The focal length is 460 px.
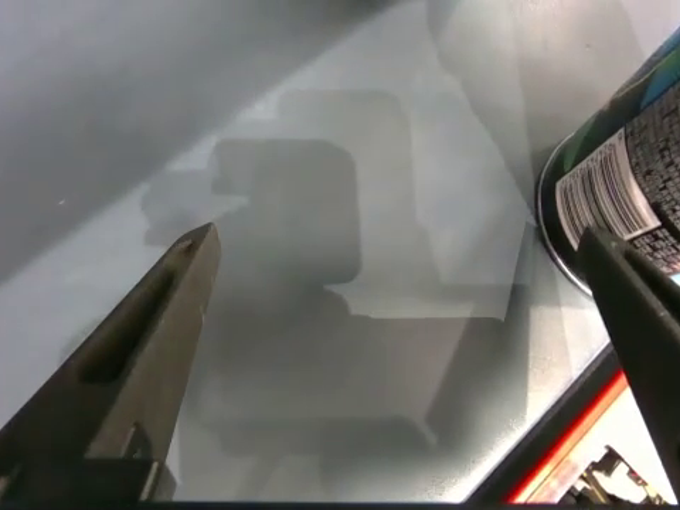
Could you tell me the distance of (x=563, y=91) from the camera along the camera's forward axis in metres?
0.162

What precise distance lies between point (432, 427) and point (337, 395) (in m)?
0.029

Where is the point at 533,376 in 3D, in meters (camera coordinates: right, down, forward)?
(0.058, 0.036, 0.136)

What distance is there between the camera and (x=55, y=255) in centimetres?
14.6

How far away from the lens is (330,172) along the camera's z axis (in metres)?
0.153

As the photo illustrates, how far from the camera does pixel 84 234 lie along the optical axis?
0.485 feet

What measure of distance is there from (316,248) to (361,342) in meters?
0.032

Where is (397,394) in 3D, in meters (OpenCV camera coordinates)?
(0.017, 0.041, 0.134)

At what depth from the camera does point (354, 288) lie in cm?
14.3

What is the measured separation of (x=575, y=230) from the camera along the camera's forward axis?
0.132 m

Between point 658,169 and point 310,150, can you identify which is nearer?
point 658,169

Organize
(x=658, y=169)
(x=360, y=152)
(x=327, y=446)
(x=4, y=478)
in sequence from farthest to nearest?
(x=360, y=152)
(x=327, y=446)
(x=658, y=169)
(x=4, y=478)

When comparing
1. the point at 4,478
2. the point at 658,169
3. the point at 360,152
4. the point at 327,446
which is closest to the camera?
the point at 4,478

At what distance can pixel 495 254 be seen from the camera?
145 millimetres

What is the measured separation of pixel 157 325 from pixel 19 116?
114mm

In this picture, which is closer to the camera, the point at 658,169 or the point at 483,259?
the point at 658,169

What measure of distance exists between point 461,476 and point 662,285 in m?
0.073

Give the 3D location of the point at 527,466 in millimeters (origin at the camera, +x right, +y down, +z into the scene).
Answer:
(54, 61, 130)

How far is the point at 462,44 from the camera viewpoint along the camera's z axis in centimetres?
16.7

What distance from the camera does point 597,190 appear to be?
0.120m

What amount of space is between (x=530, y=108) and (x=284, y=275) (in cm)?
10.3

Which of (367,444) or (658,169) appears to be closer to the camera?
(658,169)
